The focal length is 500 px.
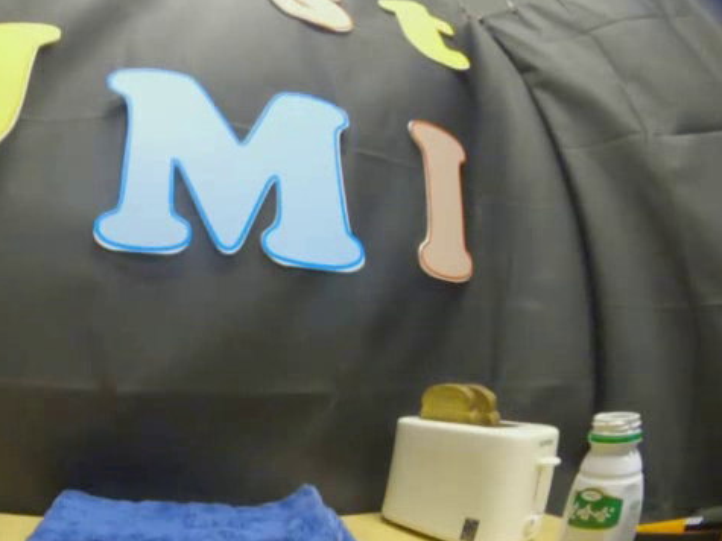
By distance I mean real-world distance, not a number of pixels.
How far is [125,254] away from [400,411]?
461mm

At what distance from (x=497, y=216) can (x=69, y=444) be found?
864mm

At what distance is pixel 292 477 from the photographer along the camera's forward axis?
1.935 feet

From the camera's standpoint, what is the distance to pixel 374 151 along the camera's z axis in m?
0.795

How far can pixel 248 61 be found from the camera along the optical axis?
0.721 metres

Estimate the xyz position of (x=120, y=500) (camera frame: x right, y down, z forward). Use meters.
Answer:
(-0.269, 0.319, 0.470)

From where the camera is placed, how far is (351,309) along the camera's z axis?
0.682 m

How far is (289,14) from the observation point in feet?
2.711

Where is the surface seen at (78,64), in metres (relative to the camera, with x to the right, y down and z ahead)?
(-0.352, -0.359, 0.561)

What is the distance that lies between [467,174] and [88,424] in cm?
81.6

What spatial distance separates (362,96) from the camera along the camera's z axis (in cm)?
83.2

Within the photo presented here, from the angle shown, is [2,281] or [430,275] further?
[430,275]

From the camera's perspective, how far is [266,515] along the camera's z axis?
511mm

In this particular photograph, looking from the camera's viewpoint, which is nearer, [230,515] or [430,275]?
[230,515]

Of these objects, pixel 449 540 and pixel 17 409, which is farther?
pixel 449 540

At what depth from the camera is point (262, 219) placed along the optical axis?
634mm

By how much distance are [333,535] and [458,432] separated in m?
0.202

